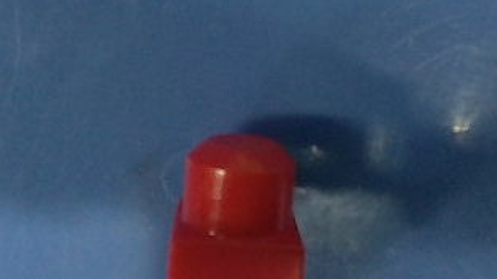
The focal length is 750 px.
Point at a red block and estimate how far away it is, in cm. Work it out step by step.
Location: (238, 252)
Opposite edges: (169, 260), (303, 268)
Size in pixels = √((303 - 169)² + (268 - 260)²) = 134 px
Actual size ≈ 3.0 cm
Depth = focal length · actual size / size in pixels = 750 · 3.0 / 134 = 16.8 cm
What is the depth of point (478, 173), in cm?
19.9
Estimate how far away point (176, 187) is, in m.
0.200
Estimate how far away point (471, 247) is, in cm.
20.2
